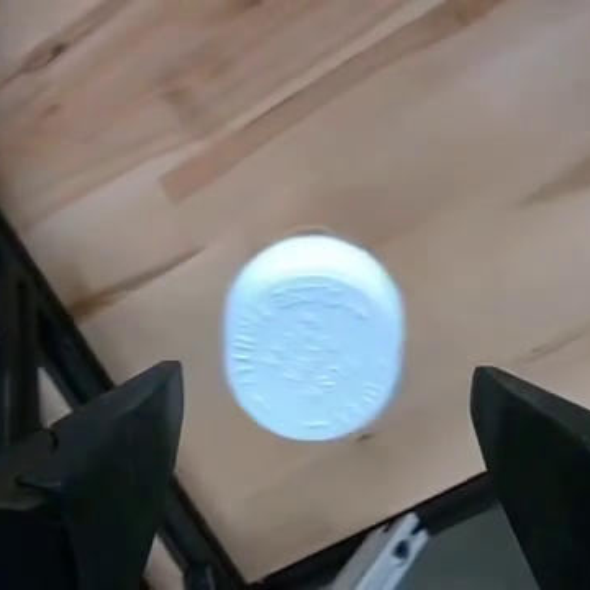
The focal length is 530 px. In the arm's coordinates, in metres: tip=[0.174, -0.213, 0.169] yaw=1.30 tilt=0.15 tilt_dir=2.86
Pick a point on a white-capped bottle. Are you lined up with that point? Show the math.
White-capped bottle: pixel (313, 338)
Where the gripper would land: (322, 337)
Error right in the picture ≈ -0.002 m
Error up in the picture ≈ -0.001 m
Picture right, in the arm's axes = (cos(yaw), sin(yaw)) = (cos(1.30), sin(1.30)) = (0.267, 0.964)
Picture up, in the arm's axes = (-sin(yaw), cos(yaw)) = (-0.964, 0.267)
Move = error right * picture right + error up * picture up = -0.002 * (0.267, 0.964) + (-0.001) * (-0.964, 0.267) = (0.000, -0.002) m
New position = tip + move = (0.174, -0.213) + (0.000, -0.002) = (0.174, -0.215) m
Length of the move = sqrt(0.000^2 + (-0.002)^2) = 0.002 m
Lined up (within 0.02 m)? 0.002 < 0.02, so yes
